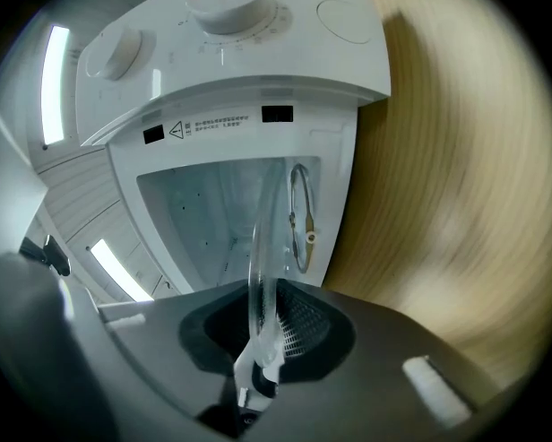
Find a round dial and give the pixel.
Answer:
(231, 8)

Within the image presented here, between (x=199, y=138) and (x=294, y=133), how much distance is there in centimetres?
7.0

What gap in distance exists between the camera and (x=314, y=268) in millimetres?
173

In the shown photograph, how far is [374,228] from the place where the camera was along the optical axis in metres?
0.11

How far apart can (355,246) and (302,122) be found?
134 millimetres

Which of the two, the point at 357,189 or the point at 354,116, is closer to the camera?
the point at 354,116

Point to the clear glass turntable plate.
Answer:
(258, 259)

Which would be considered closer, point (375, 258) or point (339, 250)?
point (375, 258)

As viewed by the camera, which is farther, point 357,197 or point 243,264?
point 243,264

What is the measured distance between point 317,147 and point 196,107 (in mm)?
93

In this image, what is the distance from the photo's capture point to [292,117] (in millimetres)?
81

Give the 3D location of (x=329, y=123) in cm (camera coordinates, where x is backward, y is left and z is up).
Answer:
(-8.4, -4.0, 7.2)

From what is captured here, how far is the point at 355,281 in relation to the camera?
0.14m

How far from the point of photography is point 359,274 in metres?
0.13

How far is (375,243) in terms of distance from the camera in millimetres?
108

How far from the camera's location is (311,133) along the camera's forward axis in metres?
0.09

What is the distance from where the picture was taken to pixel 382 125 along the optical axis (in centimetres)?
7.7

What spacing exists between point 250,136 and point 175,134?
58 millimetres

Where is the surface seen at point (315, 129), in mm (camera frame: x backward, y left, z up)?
(-86, -30, 67)
